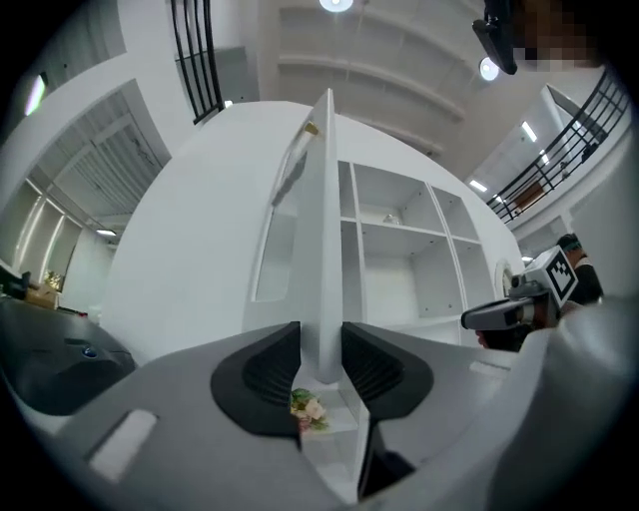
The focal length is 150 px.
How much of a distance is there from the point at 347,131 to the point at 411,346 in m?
1.589

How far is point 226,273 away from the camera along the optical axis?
545 mm

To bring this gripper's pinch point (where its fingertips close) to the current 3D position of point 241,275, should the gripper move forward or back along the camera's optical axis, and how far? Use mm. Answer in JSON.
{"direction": "forward", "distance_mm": 442}

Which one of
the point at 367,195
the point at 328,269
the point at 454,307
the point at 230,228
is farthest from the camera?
the point at 367,195

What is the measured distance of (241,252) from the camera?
0.588 meters

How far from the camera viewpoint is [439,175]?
1.129 meters

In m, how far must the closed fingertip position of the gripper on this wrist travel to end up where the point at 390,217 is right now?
0.568

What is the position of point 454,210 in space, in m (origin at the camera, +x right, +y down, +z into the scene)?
(0.767, -0.253, 0.679)

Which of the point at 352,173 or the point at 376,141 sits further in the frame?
the point at 376,141

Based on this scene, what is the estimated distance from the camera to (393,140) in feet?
4.037

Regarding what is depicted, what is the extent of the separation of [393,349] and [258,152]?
3.812ft

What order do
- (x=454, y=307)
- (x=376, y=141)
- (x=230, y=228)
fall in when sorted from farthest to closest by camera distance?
(x=376, y=141) > (x=230, y=228) > (x=454, y=307)

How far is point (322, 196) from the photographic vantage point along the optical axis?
0.422 feet

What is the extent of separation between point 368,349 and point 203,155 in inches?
53.82

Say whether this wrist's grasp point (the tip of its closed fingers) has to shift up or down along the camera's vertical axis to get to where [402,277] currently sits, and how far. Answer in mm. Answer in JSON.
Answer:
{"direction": "down", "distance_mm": 60}

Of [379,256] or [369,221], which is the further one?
[379,256]

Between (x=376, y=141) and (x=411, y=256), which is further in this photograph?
(x=376, y=141)

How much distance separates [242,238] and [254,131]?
101.1cm

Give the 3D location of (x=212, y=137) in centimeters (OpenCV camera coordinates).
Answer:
(-90.5, -97.3, 89.7)

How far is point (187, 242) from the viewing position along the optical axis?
0.562 meters

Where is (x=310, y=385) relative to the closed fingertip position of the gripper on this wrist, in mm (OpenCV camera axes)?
(-48, 413, 321)

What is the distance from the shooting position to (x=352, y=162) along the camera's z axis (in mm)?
565

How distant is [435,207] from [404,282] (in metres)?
0.372

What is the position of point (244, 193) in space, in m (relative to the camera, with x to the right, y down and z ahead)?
(-0.401, -0.318, 0.703)

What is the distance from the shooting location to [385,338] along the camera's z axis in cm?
6.3

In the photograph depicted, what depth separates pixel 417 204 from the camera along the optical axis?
66.7 centimetres

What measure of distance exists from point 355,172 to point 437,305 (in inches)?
26.16
